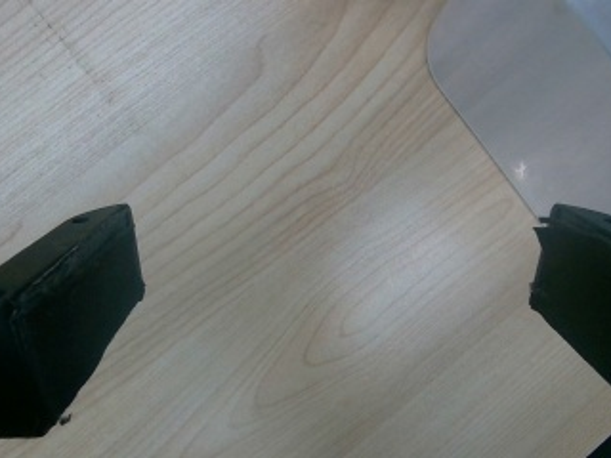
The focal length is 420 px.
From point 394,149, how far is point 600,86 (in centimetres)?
11.0

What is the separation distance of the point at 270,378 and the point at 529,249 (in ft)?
0.460

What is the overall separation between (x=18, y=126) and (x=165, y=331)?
111 millimetres

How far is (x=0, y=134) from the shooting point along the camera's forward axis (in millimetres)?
180

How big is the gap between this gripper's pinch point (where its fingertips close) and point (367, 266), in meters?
0.087

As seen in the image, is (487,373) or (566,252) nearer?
(566,252)

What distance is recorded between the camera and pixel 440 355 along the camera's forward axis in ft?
0.653

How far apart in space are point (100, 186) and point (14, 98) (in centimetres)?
5.3

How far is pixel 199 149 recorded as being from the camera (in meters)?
0.188

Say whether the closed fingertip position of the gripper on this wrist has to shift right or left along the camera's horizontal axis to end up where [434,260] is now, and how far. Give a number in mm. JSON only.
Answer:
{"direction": "right", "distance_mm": 51}

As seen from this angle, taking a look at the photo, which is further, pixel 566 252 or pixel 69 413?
pixel 69 413

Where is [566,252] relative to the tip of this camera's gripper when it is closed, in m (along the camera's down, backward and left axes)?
(0.003, 0.029, -0.042)

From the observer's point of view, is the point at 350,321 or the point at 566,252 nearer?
the point at 566,252

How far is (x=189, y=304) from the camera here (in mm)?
189

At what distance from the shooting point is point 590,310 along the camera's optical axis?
0.078 m

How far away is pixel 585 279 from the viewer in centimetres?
7.8

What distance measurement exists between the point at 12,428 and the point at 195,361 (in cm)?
12.8

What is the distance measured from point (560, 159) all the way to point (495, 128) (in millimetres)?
37

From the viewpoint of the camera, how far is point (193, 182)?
7.39 inches

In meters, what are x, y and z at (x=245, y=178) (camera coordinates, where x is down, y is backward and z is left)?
(-0.023, -0.190, 0.027)

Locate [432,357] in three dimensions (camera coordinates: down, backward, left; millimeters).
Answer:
(62, -199, -61)

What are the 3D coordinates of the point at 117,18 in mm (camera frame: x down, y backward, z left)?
(-94, -184, 84)

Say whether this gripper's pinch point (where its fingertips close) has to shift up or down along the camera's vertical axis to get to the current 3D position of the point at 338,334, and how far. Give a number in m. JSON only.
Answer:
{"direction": "down", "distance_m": 0.048}

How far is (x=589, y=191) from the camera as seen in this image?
204 millimetres

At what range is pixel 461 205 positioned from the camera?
7.82 inches
